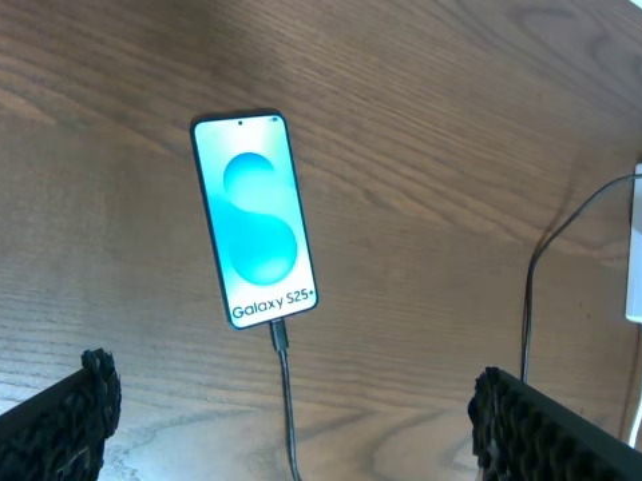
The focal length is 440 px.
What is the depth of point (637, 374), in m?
0.554
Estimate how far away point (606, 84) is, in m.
0.537
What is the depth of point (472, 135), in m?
0.437
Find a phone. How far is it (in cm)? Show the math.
Location: (241, 139)
Endpoints: (235, 112), (274, 318)
Size in the image = √((274 − 235)² + (318 − 112)²) = 210 px
Real size ≈ 15.9 cm
Depth = focal length × real size / size in the image = 440 × 15.9 / 210 = 33.3 cm
